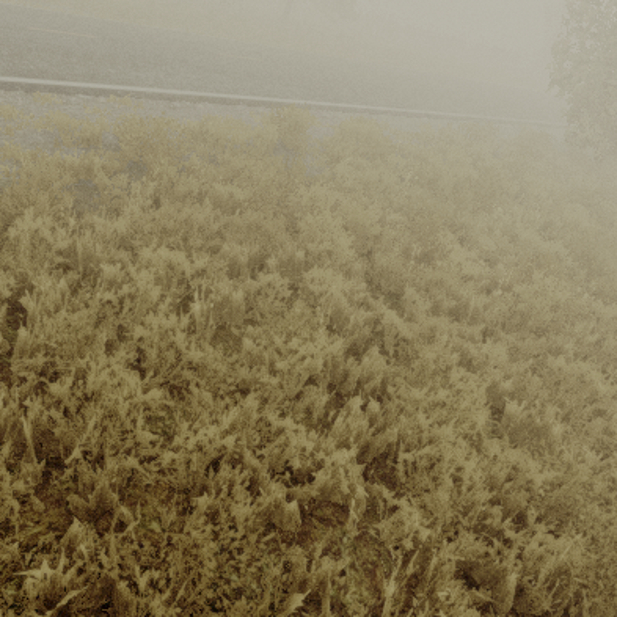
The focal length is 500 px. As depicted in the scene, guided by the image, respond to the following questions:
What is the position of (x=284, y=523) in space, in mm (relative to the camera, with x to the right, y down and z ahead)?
(-156, 1281, 3229)

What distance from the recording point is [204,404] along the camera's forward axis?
134 inches

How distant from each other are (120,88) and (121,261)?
5.56 m

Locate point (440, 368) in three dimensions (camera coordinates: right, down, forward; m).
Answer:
(1.19, 0.51, 4.76)

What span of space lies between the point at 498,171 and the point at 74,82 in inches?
313

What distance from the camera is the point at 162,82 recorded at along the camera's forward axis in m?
9.63

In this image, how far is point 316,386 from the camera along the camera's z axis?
4049 millimetres

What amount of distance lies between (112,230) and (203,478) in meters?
2.81

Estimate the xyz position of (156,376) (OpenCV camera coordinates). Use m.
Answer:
(-1.16, 0.49, 3.81)

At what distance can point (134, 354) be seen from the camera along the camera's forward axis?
3.56 m

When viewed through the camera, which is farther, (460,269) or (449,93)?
(449,93)

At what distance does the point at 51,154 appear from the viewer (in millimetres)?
6087

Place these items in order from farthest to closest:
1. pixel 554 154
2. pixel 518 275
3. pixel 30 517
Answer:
pixel 554 154, pixel 518 275, pixel 30 517

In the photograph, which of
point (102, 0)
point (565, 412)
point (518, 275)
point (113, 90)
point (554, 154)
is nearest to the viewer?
point (565, 412)

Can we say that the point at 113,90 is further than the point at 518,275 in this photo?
Yes

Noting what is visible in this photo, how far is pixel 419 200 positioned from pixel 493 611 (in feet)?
18.4

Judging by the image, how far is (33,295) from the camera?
393cm

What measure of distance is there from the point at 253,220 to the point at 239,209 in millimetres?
512

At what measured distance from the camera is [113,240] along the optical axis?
4.95 m

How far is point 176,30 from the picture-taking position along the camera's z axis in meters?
15.6

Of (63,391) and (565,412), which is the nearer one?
(63,391)

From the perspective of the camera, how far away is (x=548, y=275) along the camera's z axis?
6497 millimetres
